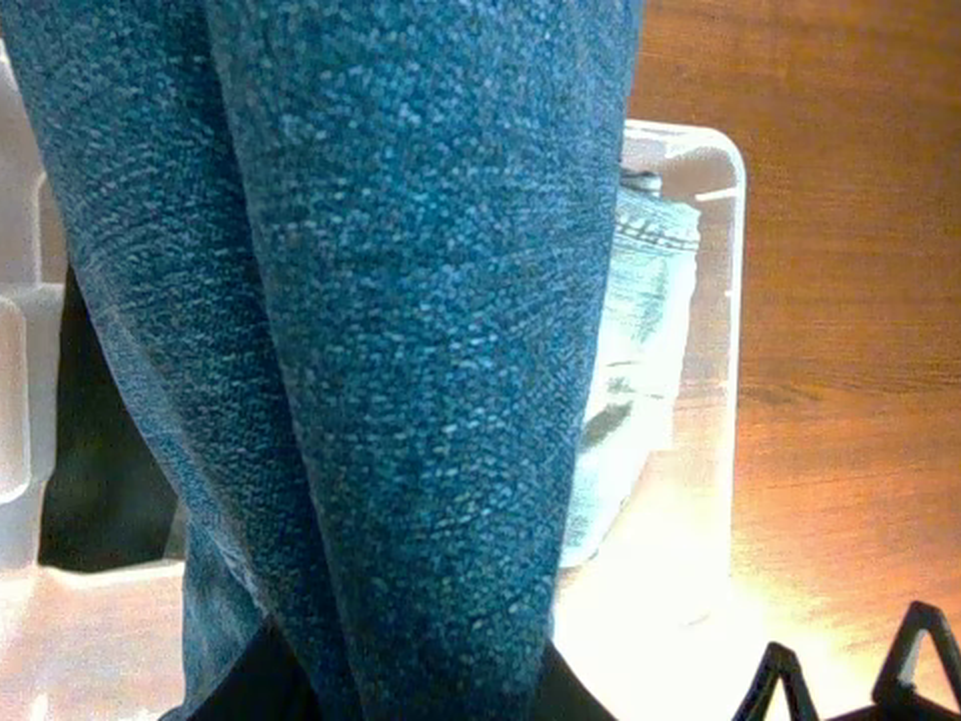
Is the blue garment at (355, 213) inside 4in of the manipulator's finger tips?
a) Yes b) No
a) Yes
Homework: in the wrist camera image, how far above or below the gripper axis is the container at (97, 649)?
a) 9in down b) 9in up
a) 9in down
Is the container leftwards compared to the claw?
a) Yes b) No
a) Yes
How far must I push the gripper forward so the fingertips line up with the container?
a) 7in b) 5in
a) 7in
